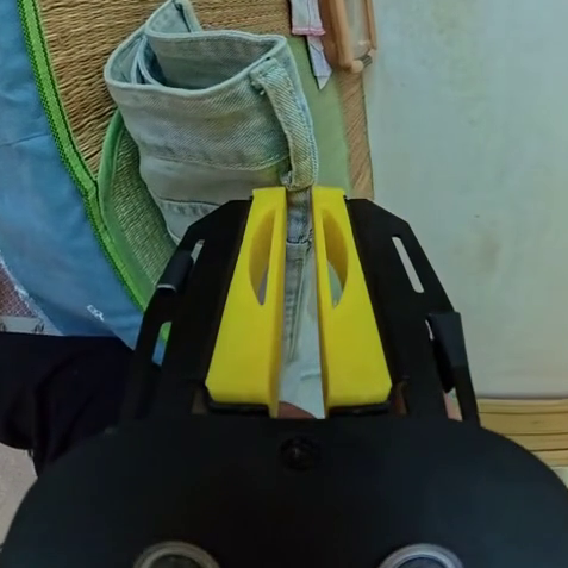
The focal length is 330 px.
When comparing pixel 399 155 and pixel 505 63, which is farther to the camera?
pixel 399 155

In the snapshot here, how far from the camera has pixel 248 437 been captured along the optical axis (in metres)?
0.06

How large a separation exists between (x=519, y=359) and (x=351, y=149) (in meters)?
1.63

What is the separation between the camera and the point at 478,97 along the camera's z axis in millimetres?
866

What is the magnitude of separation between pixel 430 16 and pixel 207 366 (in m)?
1.16

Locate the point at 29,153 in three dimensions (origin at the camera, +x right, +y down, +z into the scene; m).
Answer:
(-0.204, -0.090, 0.207)

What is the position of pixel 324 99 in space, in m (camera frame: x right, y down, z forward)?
(0.094, -0.424, 0.693)

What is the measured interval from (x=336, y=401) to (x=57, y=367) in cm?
41.3

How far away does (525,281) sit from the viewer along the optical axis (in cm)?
130.4

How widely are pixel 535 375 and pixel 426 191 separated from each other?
1.50m

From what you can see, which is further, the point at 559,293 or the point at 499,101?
the point at 559,293

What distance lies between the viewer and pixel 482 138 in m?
0.96

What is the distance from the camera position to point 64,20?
0.536 feet

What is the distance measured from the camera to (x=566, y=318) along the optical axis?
1.36 m

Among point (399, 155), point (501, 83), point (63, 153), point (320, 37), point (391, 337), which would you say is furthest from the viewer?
point (399, 155)

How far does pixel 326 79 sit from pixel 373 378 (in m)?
0.79

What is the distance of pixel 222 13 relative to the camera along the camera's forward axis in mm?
328

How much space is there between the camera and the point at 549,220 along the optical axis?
1.06m

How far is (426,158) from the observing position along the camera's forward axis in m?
1.09

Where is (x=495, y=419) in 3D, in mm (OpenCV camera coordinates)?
(1349, 967, 1898)

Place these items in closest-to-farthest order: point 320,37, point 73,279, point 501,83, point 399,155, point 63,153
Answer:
1. point 63,153
2. point 73,279
3. point 320,37
4. point 501,83
5. point 399,155

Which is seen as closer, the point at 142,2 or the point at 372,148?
the point at 142,2

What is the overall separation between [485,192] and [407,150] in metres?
0.35
